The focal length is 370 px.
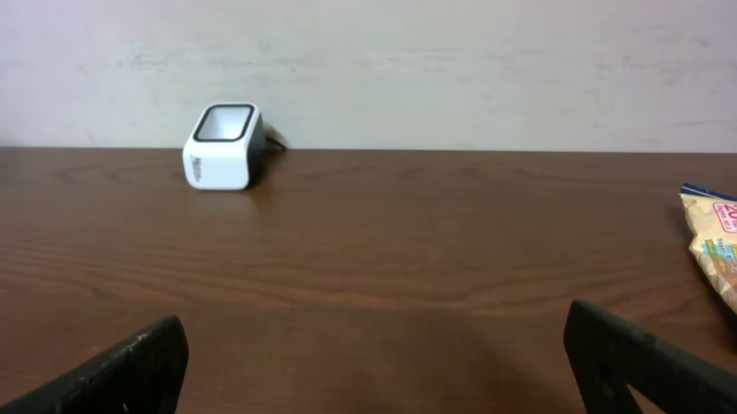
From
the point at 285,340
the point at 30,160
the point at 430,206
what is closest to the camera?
the point at 285,340

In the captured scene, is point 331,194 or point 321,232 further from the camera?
point 331,194

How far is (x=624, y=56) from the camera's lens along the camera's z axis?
1.689 ft

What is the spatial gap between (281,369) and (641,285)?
1.059 feet

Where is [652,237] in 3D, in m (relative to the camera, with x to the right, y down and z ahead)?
(0.309, 0.035, 0.398)

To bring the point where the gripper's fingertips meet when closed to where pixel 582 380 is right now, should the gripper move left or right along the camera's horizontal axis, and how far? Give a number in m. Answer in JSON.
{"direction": "right", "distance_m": 0.051}

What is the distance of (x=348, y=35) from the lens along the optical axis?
53.3cm

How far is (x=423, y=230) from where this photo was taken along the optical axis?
419mm

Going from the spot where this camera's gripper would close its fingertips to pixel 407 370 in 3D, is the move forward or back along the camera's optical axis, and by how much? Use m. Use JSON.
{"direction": "forward", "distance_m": 0.176}

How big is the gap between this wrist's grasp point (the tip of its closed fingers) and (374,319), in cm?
22.7

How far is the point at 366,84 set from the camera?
565 mm

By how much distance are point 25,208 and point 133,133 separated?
208 mm

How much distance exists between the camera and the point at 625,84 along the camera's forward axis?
1.748 ft

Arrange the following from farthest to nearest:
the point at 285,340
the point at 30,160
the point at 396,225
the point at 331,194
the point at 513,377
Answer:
the point at 30,160
the point at 331,194
the point at 396,225
the point at 285,340
the point at 513,377

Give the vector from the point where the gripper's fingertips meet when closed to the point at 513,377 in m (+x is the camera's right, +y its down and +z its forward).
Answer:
(0.105, 0.088, 0.169)

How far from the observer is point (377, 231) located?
42.1 cm

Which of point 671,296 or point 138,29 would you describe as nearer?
point 671,296

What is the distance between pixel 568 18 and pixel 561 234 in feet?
0.993

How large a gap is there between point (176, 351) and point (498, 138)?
1.906ft

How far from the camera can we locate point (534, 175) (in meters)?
0.528

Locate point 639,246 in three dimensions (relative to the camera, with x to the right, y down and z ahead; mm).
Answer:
(286, 43, 385)

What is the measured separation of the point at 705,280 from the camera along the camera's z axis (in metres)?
0.341

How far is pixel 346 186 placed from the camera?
0.511m

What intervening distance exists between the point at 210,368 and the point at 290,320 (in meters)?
0.070

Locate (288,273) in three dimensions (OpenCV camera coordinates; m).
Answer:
(-0.075, 0.067, 0.365)

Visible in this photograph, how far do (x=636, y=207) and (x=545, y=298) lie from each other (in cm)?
22.5

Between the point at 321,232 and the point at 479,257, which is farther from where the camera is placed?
the point at 321,232
